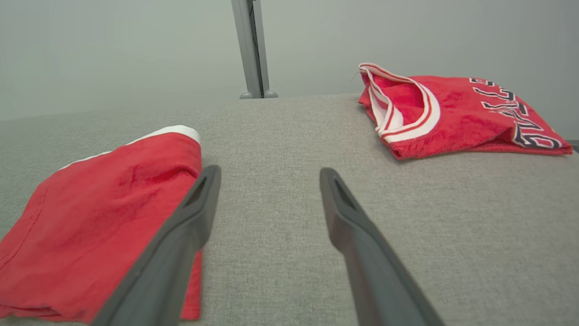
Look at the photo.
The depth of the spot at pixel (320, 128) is 329 mm.
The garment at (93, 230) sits 183 mm from the camera.
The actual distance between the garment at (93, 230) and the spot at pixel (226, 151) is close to 151 mm.
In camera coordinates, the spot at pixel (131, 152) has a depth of 224 mm.
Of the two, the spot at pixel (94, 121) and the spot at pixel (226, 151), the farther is the spot at pixel (94, 121).
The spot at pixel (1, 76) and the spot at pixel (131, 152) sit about 939 mm from each other.
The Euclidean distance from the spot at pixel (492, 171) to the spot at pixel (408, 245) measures 135 mm.
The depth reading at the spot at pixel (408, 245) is 202 mm.
